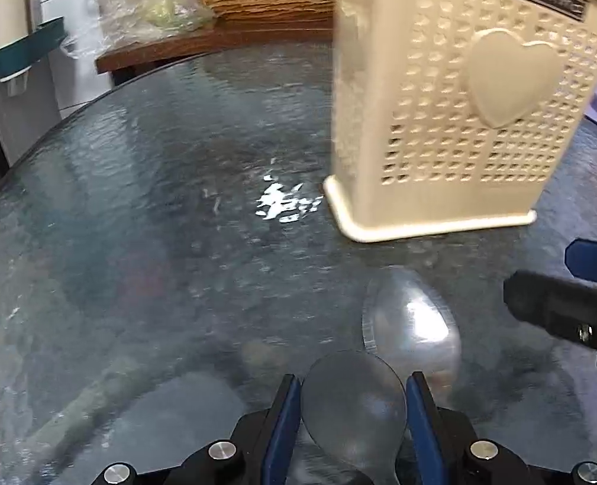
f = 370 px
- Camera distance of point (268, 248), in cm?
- 19.6 centimetres
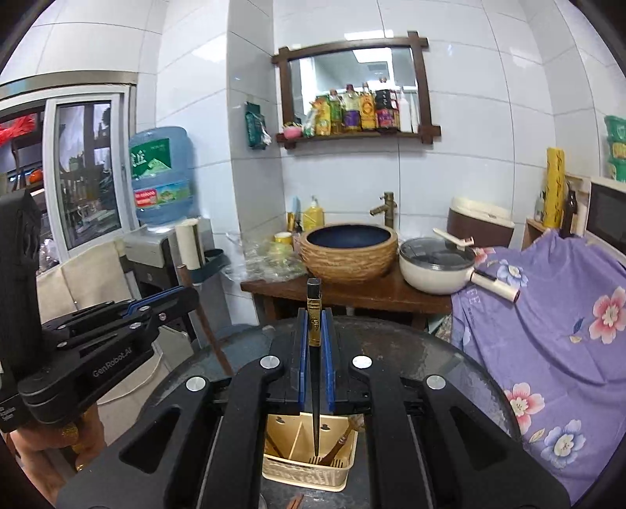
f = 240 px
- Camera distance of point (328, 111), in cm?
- 93.4 centimetres
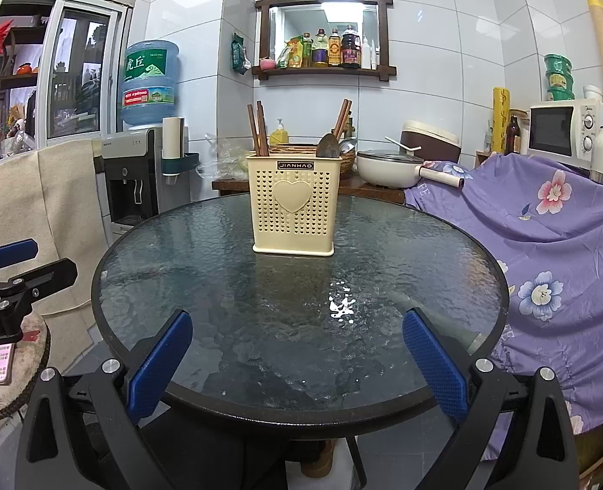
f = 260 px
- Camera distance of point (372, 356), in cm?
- 23.1 centimetres
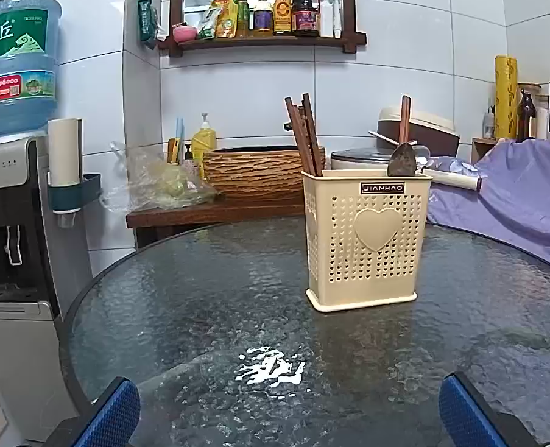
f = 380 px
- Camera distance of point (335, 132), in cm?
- 143.1 centimetres
